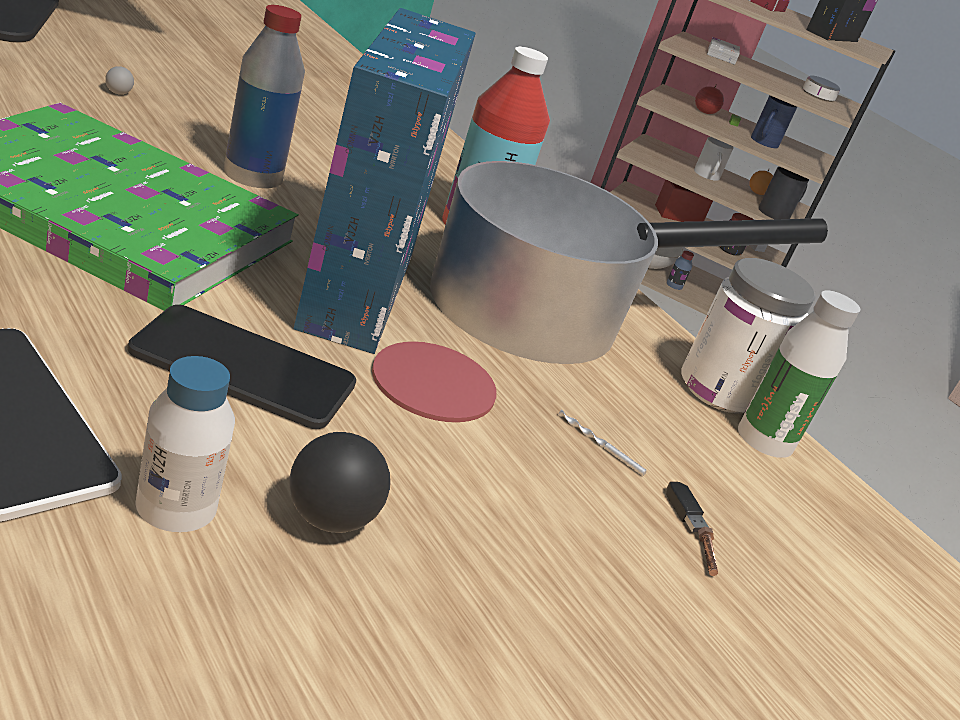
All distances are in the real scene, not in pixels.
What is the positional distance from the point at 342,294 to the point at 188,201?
0.17 m

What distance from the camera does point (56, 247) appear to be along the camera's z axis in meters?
0.74

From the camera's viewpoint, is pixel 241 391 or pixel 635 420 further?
pixel 635 420

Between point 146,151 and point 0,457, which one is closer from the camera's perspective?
point 0,457

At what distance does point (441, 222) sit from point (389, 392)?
306 mm

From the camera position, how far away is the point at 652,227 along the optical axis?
864 mm

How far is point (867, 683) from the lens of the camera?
61.8 centimetres

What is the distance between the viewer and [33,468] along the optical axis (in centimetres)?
55.6

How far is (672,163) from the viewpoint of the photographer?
274.2 centimetres

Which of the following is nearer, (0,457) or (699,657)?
(0,457)

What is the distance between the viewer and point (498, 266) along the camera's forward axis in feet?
2.58

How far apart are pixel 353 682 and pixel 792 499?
38.7cm

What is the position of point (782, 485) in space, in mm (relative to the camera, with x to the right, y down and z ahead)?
(225, 93, 772)

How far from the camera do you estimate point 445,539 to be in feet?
2.02

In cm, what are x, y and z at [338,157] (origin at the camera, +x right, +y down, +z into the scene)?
(-9.3, -13.4, 68.4)

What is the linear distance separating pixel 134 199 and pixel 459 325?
0.27 metres

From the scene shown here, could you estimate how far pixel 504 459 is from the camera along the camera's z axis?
69.9 centimetres
